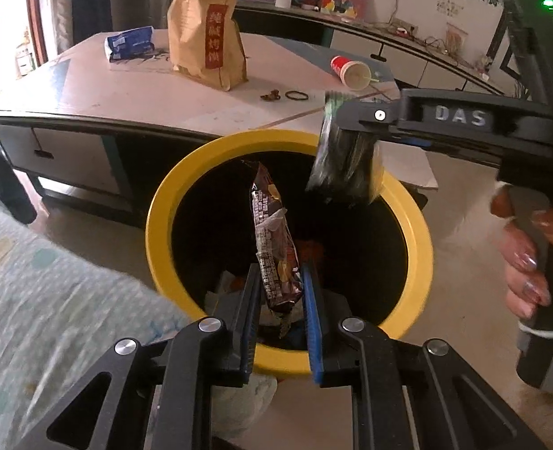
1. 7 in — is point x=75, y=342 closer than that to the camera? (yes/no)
yes
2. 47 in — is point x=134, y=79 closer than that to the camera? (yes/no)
yes
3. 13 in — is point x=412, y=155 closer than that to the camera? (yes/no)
no
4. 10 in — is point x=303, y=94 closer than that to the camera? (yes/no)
no
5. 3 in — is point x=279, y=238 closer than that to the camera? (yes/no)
no
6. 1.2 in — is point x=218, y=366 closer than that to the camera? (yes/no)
no
